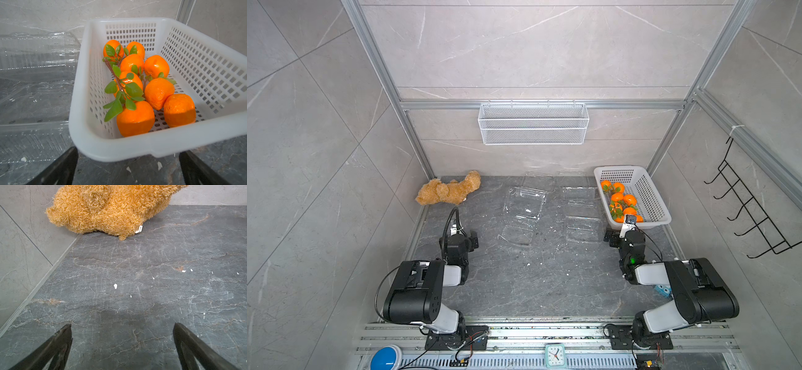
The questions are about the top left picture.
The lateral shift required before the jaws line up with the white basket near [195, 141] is 5 cm right.
